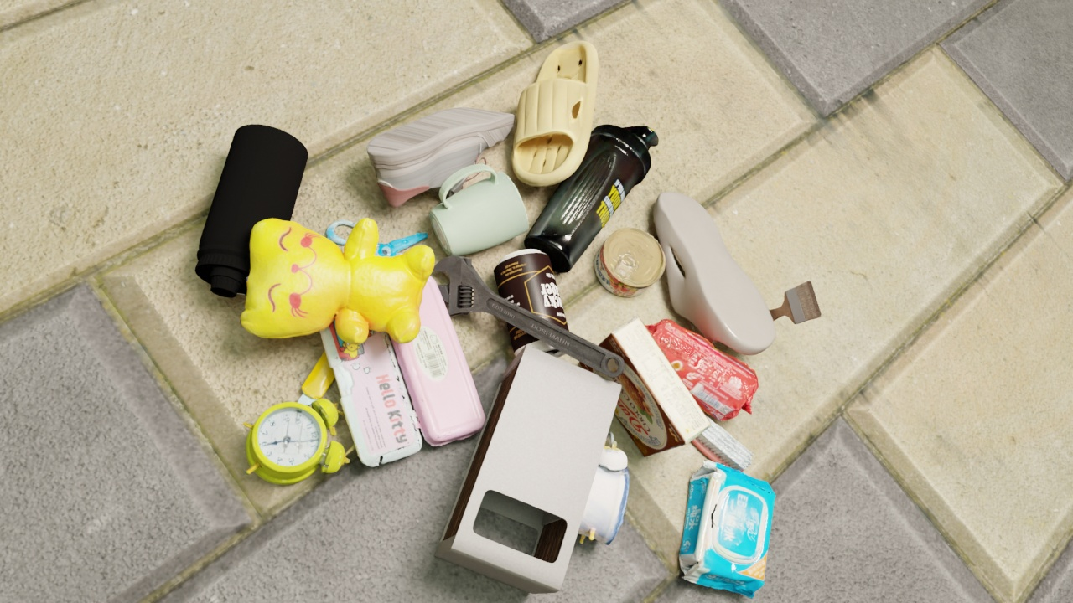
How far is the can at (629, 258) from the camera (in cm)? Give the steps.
Edges: (593, 262), (665, 262)
Actual size across the line of sight: about 9.3 cm
Apparent size = 665 - 593 = 72 px
Focal length: about 770 px
Depth = focal length * actual size / apparent size = 770 * 9.3 / 72 = 99.5 cm
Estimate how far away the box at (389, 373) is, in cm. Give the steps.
Edges: (429, 277), (479, 430)
Actual size across the line of sight: about 18.3 cm
Apparent size = sqrt((479 - 429)^2 + (430 - 277)^2) = 161 px
Depth = focal length * actual size / apparent size = 770 * 18.3 / 161 = 87.5 cm
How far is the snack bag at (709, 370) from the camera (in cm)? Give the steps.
Edges: (666, 319), (734, 417)
Actual size across the line of sight: about 14.9 cm
Apparent size = sqrt((734 - 666)^2 + (417 - 319)^2) = 119 px
Depth = focal length * actual size / apparent size = 770 * 14.9 / 119 = 96.4 cm
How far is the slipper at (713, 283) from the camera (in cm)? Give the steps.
Edges: (660, 193), (760, 352)
Actual size across the line of sight: about 24.9 cm
Apparent size = sqrt((760 - 660)^2 + (352 - 193)^2) = 188 px
Depth = focal length * actual size / apparent size = 770 * 24.9 / 188 = 102.0 cm
